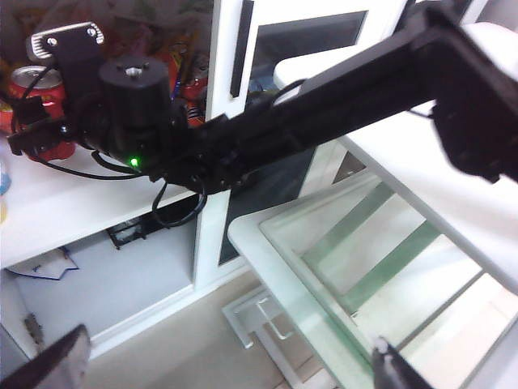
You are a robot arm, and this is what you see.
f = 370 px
Right now, the red can at (49,88) is 41 cm from the gripper tips.
